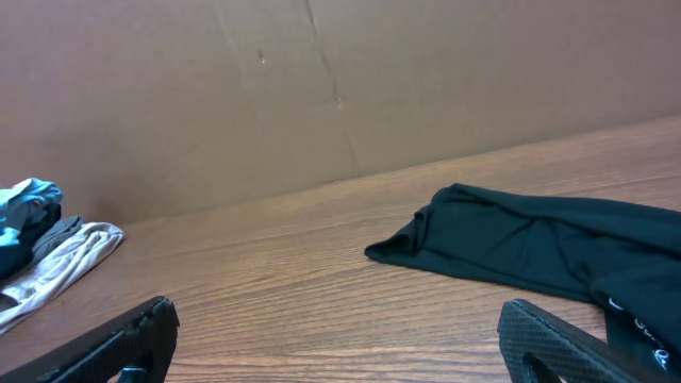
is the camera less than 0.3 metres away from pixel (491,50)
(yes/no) No.
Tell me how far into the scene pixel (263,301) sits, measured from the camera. I'd estimate 0.408 metres.
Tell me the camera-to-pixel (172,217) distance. Maybe 0.744 metres.
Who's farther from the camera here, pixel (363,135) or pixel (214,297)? It's pixel (363,135).
